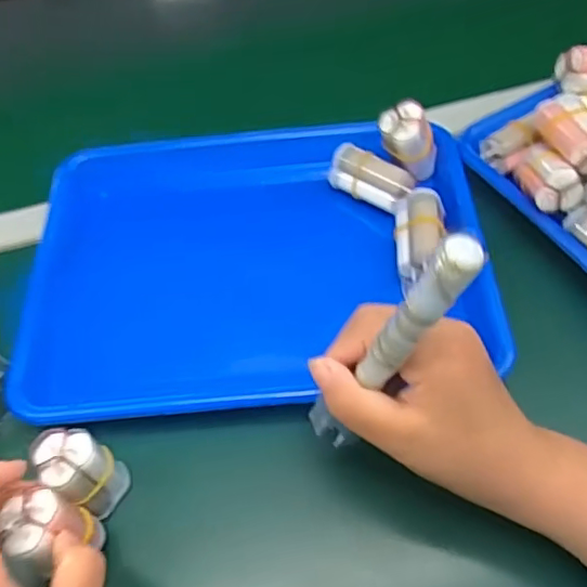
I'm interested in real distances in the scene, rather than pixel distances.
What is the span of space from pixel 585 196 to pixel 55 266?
0.402m

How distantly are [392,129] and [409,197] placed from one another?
2.11 inches

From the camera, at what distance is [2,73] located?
174.2 centimetres

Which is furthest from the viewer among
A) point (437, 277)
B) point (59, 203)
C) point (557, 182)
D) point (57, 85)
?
point (57, 85)

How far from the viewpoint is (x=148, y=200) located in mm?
539

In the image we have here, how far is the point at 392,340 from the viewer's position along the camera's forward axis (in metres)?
0.270

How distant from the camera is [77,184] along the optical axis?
514 mm

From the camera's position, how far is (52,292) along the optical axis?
46.5 centimetres

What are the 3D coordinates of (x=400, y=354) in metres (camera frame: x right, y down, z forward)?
(0.048, 0.027, 0.271)

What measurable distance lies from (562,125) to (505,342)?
175 mm

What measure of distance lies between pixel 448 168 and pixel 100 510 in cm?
36.3

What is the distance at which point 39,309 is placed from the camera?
447 millimetres

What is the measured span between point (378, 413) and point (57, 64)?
6.037 feet

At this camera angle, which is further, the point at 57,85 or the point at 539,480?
the point at 57,85

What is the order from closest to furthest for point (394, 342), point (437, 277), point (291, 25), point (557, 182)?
1. point (437, 277)
2. point (394, 342)
3. point (557, 182)
4. point (291, 25)

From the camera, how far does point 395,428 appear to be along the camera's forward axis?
0.965 ft

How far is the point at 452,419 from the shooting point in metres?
0.285

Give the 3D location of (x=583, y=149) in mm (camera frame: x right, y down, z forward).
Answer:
(206, -102, 432)

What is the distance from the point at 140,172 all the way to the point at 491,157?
299 millimetres

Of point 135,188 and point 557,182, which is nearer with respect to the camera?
point 557,182

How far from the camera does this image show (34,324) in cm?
43.7

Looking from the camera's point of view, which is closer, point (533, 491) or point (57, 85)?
point (533, 491)

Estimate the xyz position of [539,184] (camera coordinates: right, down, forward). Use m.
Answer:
(0.177, -0.078, 0.436)
